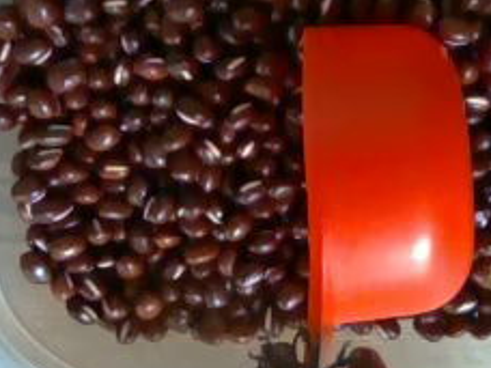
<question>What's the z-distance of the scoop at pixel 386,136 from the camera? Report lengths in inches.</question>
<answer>Approximately 4.7 inches.</answer>
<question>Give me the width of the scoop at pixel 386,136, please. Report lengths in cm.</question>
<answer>I'd put it at 2.9 centimeters.</answer>
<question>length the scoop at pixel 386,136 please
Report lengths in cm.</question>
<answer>Probably 5.2 centimeters.</answer>
